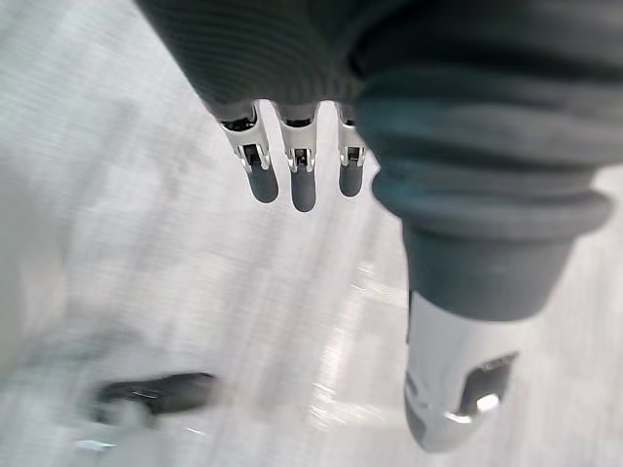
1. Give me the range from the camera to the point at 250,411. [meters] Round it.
About 0.54 m from the camera.
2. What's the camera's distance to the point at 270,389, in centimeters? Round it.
About 56 cm from the camera.
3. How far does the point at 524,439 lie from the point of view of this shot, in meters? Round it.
Roughly 0.95 m from the viewpoint.
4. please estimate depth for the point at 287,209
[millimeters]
Approximately 604 mm.
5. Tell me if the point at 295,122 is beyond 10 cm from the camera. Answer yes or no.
Yes
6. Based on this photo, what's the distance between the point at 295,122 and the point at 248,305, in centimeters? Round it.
roughly 44 cm
